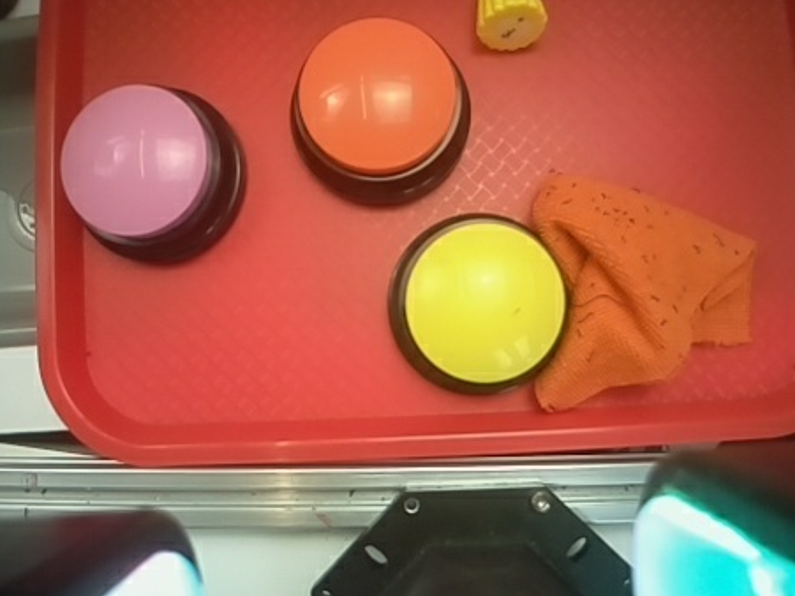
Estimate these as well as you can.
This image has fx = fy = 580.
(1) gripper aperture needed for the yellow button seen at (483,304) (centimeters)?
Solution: My estimate is 8.1 cm.
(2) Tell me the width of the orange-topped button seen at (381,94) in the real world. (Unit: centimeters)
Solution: Looks like 7.4 cm.
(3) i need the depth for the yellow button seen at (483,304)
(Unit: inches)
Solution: Depth: 10.1 in.
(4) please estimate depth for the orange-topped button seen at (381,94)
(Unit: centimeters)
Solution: 25.9 cm or so.
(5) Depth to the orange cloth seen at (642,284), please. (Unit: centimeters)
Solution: 25.2 cm, roughly.
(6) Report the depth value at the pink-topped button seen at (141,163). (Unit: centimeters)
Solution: 26.0 cm.
